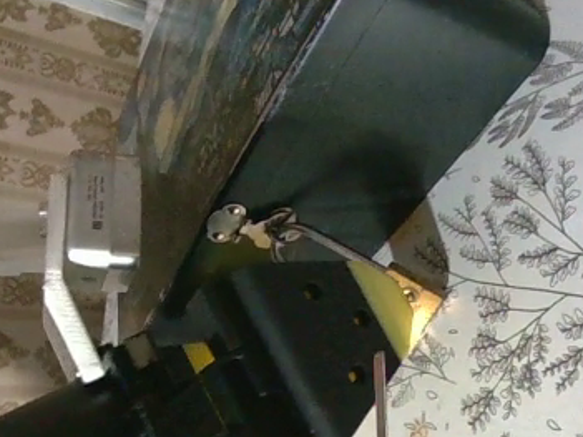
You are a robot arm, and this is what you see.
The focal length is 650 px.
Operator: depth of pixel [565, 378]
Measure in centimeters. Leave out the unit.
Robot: 19.5
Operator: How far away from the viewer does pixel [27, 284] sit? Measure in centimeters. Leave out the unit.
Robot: 81.0
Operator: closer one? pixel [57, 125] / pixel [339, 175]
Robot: pixel [339, 175]
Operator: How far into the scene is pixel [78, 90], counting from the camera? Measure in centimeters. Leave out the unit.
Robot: 87.6
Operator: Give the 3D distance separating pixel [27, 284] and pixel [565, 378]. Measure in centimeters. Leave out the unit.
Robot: 73.3
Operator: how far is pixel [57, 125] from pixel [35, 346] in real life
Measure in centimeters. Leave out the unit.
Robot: 27.2
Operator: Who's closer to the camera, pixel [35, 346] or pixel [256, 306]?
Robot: pixel [256, 306]
